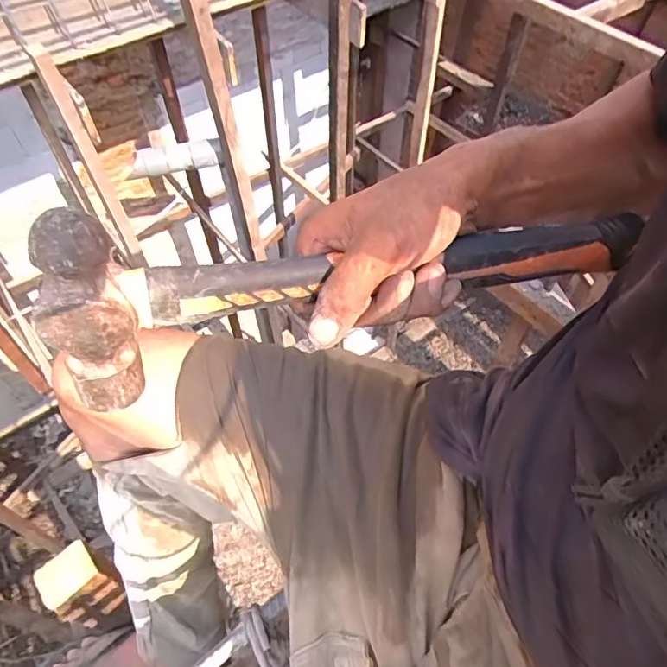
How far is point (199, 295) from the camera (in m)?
0.281
